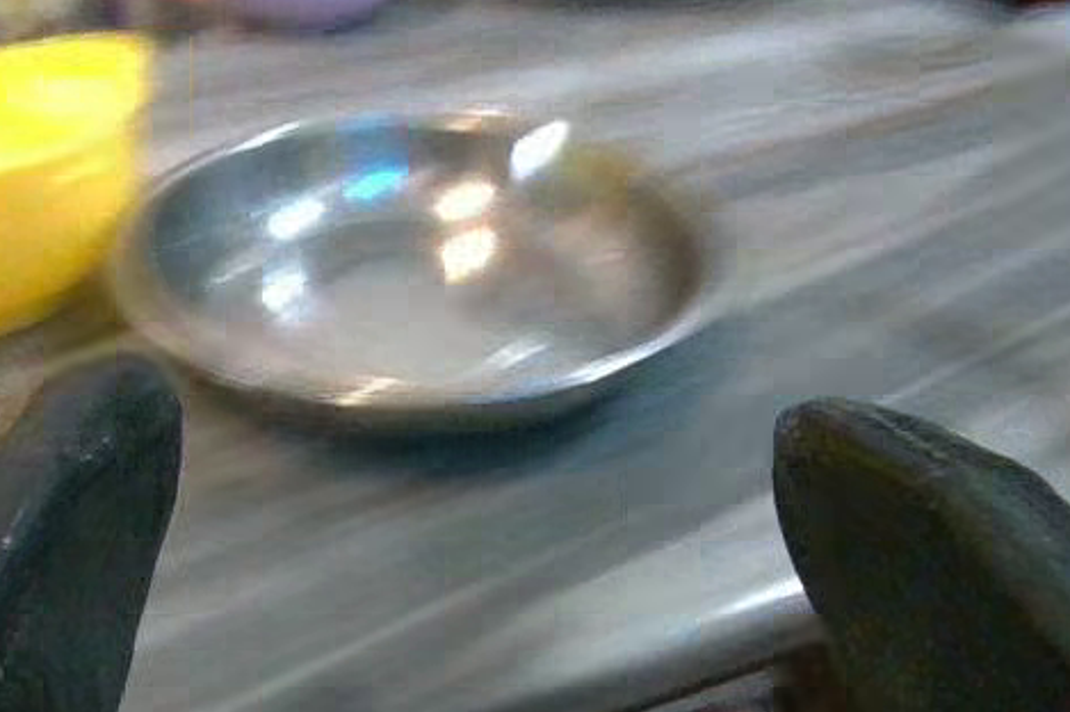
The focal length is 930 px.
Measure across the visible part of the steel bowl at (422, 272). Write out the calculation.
True size: about 15.0 cm
Edge pixels: (115, 284), (708, 262)
Apparent size = sqrt((708 - 115)^2 + (284 - 262)^2) = 593 px
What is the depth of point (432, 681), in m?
0.17
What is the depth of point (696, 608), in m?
0.18
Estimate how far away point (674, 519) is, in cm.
20.4
